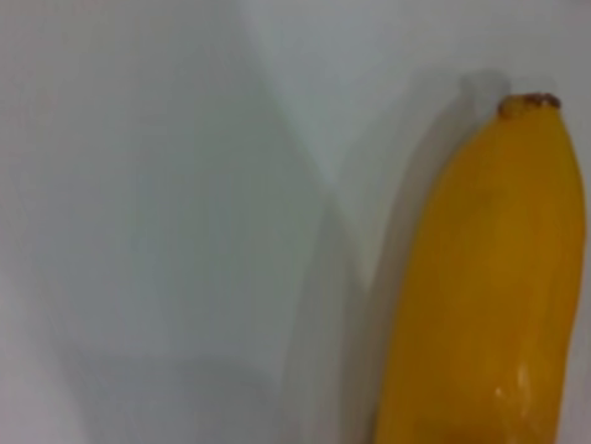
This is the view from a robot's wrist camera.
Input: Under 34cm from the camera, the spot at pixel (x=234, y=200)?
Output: Yes
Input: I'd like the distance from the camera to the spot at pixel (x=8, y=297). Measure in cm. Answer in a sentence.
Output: Looking through the camera, the spot at pixel (x=8, y=297) is about 16.0cm away.
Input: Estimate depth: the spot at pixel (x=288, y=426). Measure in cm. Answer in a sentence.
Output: From where the picture was taken, the spot at pixel (x=288, y=426) is about 18.0cm away.
